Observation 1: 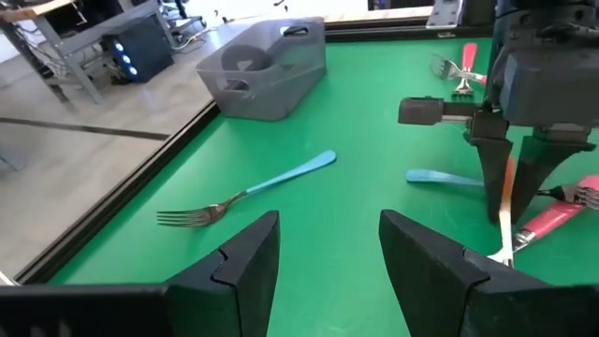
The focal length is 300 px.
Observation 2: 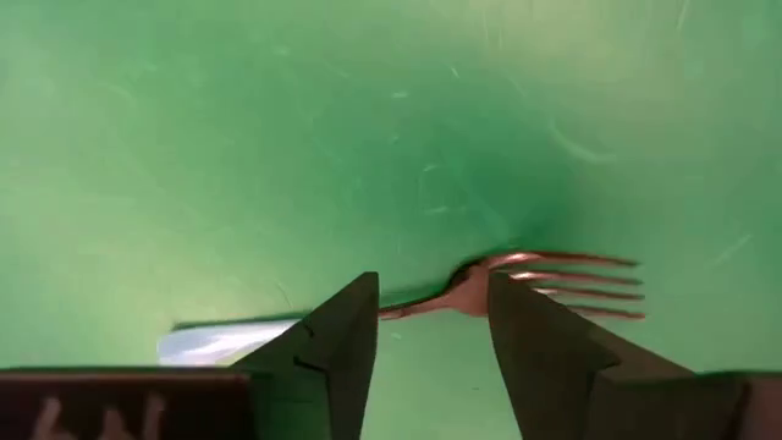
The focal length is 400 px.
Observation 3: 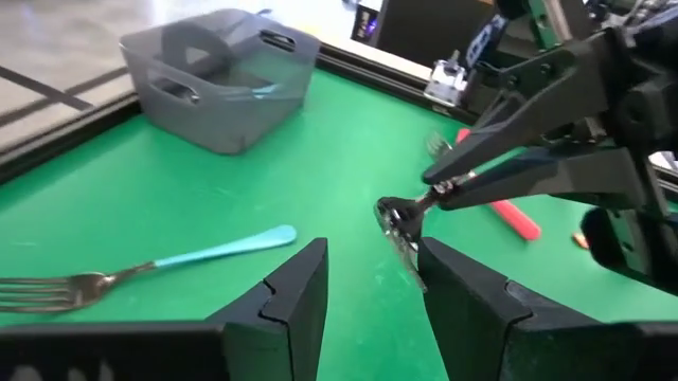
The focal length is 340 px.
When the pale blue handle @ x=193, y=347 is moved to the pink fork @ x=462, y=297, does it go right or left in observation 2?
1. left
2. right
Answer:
2
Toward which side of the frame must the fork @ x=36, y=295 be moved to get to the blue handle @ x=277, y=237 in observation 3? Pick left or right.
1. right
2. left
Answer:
1
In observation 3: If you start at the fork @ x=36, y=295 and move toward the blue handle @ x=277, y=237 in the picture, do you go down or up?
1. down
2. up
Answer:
2
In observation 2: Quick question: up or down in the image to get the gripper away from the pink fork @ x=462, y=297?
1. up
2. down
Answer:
1
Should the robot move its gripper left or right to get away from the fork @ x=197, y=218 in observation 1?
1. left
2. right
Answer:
2
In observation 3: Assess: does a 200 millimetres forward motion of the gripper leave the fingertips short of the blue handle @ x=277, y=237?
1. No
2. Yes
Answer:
1
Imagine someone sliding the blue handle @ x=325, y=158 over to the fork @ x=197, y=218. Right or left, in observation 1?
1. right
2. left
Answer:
2
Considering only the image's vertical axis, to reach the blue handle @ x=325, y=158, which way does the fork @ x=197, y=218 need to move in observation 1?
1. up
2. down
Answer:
1
